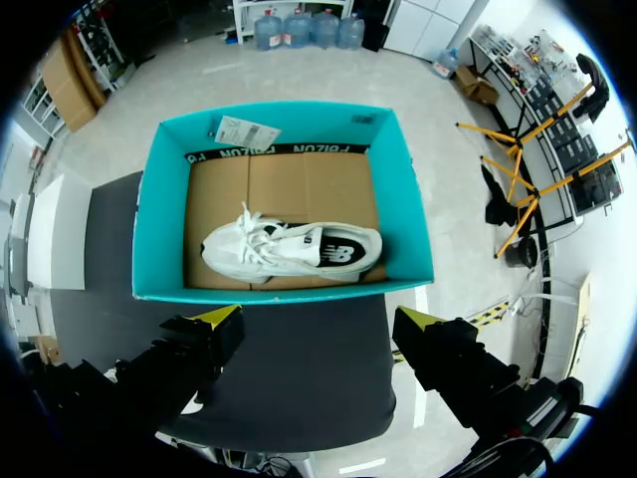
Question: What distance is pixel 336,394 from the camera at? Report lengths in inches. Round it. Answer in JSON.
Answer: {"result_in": 13}

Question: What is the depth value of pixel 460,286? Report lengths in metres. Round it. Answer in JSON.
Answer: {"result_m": 1.23}

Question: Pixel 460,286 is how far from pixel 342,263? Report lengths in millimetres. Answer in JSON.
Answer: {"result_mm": 1368}

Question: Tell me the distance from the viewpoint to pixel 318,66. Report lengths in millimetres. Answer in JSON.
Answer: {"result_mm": 1532}

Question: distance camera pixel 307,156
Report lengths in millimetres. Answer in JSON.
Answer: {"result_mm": 418}

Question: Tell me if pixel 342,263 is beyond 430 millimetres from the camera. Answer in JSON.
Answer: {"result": false}

